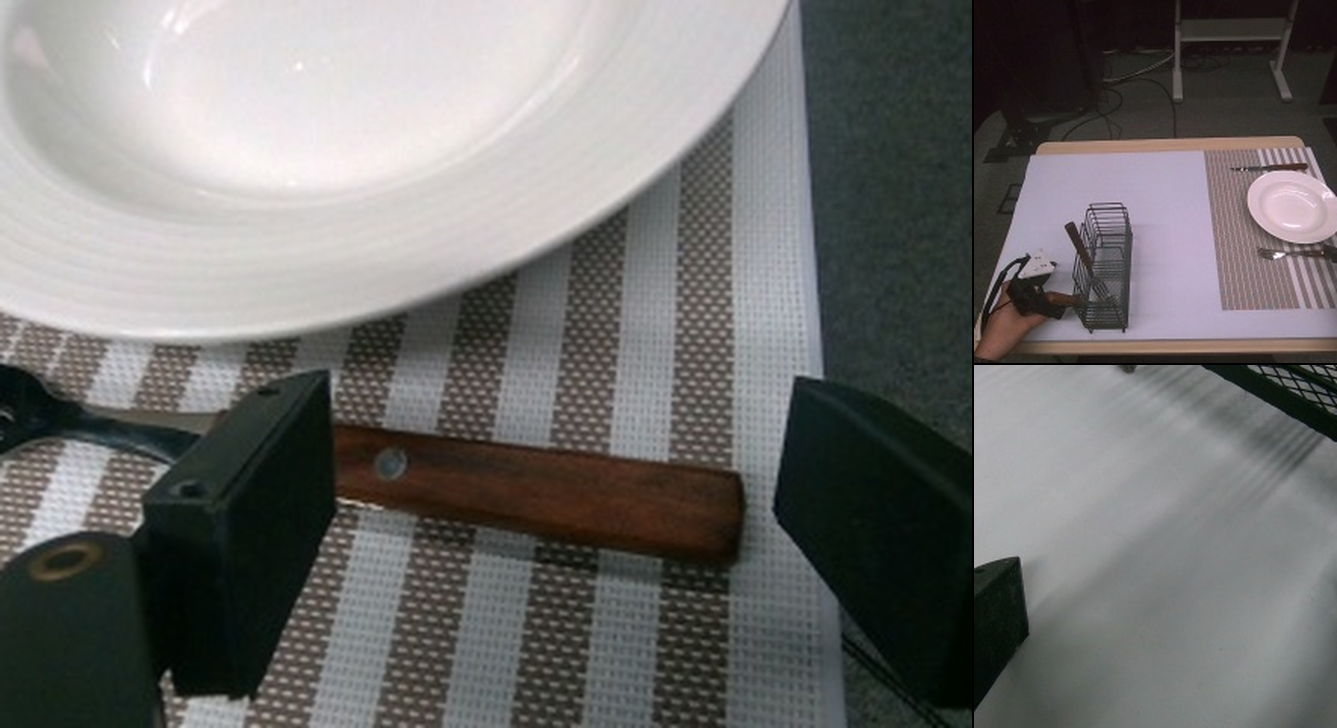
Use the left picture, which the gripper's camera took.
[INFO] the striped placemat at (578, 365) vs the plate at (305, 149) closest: The striped placemat
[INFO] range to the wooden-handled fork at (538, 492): 11.8cm
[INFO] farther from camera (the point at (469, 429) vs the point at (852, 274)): The point at (852, 274)
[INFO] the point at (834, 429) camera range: 8.2cm
